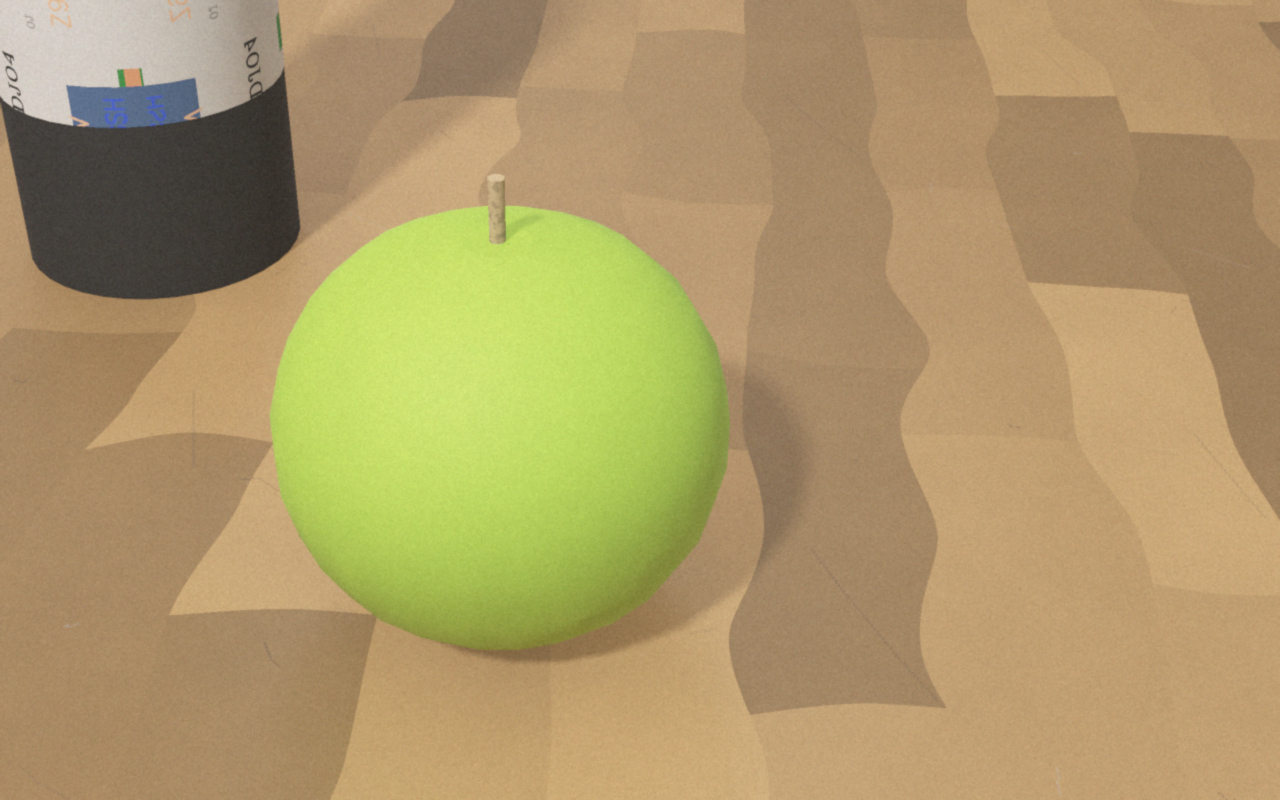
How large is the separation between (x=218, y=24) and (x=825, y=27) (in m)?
0.218

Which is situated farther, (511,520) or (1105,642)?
(1105,642)

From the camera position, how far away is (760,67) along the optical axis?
47.2 centimetres

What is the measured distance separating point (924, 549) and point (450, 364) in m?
0.103

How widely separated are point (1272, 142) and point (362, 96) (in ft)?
0.789

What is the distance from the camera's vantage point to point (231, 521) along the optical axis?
11.67 inches

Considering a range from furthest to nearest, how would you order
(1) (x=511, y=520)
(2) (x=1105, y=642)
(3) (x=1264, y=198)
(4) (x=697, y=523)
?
(3) (x=1264, y=198), (2) (x=1105, y=642), (4) (x=697, y=523), (1) (x=511, y=520)

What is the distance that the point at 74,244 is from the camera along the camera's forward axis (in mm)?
354

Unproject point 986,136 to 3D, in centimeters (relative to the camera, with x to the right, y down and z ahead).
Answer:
(9.0, -6.9, 43.7)

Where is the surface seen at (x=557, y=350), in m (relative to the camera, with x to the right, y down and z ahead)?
(-0.011, -0.007, 0.233)

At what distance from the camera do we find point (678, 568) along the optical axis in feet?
0.946

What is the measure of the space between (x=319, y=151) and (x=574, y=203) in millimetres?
70

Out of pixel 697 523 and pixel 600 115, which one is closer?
pixel 697 523

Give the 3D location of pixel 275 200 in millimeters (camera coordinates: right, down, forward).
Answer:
(-80, -44, 367)

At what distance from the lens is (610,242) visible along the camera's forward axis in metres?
0.254

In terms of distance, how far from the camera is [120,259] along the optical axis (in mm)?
354

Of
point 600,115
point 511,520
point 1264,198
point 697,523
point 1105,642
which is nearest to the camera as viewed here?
point 511,520

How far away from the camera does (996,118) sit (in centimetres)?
44.7

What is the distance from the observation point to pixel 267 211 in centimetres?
36.6

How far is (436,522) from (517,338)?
0.092ft

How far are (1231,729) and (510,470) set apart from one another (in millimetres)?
120

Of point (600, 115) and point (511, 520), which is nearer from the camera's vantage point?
point (511, 520)

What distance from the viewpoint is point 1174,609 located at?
282 millimetres
